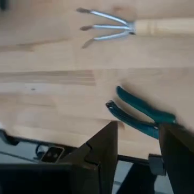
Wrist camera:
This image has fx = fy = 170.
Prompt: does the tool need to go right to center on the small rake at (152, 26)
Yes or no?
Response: yes

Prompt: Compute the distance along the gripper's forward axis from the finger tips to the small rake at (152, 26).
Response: 104 mm

